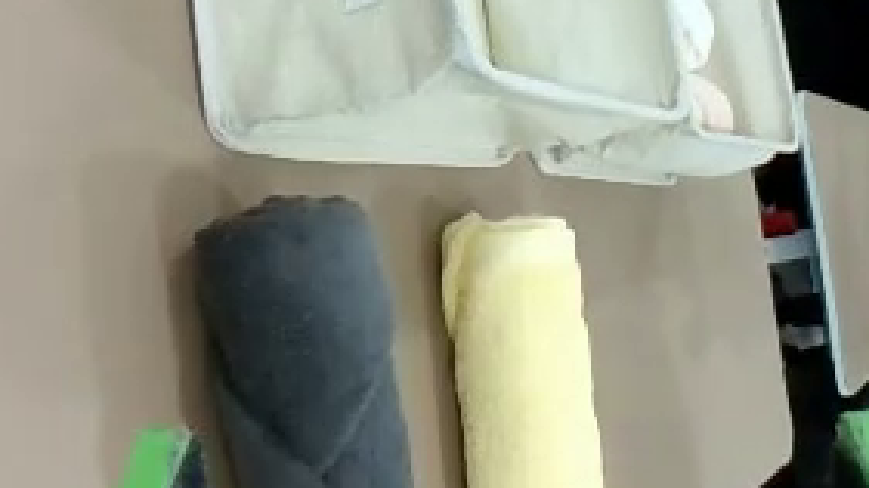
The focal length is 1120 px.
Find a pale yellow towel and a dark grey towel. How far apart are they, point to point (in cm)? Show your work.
Pale yellow towel: at (527, 415), depth ≈ 58.2 cm
Dark grey towel: at (326, 446), depth ≈ 41.9 cm
Gap across the image ≈ 8.5 cm
Depth gap = 58.2 - 41.9 = 16.3 cm
Total distance = √(gap across the image² + depth gap²) = √(8.5² + 16.3²) = 18.4 cm
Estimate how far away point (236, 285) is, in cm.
42.7
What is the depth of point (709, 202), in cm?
108.0
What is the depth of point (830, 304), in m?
2.04
